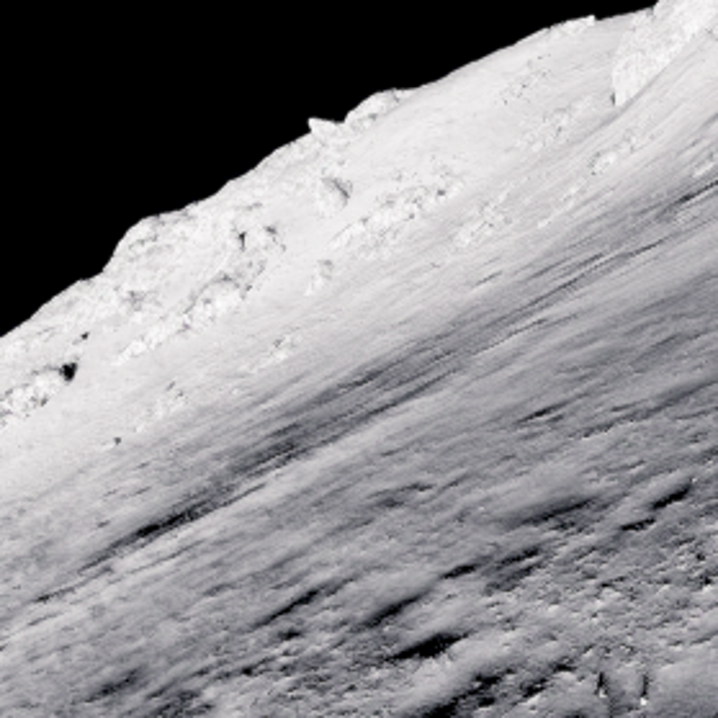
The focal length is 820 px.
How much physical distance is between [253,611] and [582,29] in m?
67.9

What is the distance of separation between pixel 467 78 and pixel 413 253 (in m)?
25.3

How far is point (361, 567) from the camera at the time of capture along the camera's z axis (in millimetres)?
9116

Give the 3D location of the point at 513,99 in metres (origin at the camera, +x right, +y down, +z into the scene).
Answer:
(11.39, -18.44, 60.03)

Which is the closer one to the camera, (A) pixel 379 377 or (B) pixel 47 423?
(A) pixel 379 377

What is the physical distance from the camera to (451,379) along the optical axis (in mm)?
19432

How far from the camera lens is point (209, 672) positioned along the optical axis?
28.1ft

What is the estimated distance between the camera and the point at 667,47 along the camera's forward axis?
149 ft

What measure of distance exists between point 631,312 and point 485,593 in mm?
9933

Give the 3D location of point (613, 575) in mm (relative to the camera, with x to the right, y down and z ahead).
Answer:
(1896, 1605, 5794)

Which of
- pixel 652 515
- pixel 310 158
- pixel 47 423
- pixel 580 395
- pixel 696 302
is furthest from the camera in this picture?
pixel 310 158

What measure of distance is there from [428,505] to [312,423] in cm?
1635

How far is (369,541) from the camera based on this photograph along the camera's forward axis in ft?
32.6

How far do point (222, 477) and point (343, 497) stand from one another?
13005 mm

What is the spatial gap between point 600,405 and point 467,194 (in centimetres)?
4295

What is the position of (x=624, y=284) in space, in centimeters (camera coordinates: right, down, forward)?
(640, -175, 1929)

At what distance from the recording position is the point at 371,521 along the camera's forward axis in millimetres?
10783

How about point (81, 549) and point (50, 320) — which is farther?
point (50, 320)

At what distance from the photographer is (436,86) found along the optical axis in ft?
230

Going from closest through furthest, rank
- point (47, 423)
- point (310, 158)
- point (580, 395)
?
point (580, 395)
point (47, 423)
point (310, 158)

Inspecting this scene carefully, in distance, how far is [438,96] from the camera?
6786cm

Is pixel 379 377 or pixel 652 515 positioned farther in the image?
pixel 379 377

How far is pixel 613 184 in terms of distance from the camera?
120ft
